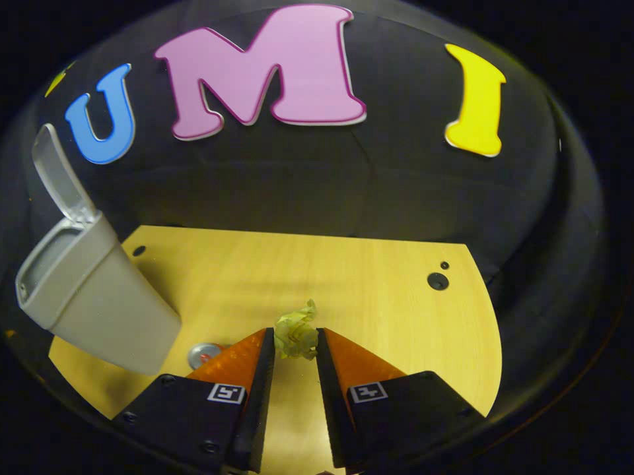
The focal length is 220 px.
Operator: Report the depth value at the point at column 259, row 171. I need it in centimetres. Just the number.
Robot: 39.3
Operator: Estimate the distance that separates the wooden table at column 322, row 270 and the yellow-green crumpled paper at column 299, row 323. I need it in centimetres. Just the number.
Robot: 31.6
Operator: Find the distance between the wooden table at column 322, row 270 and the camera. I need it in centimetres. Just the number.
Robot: 45.6
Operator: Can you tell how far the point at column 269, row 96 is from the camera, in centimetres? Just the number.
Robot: 26.4
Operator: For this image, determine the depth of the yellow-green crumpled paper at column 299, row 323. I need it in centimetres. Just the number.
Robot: 14.1
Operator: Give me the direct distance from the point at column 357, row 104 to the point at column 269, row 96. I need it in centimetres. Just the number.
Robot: 14.3
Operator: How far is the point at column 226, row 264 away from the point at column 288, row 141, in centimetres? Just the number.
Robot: 34.2
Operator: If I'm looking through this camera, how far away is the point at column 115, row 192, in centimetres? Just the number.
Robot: 39.4
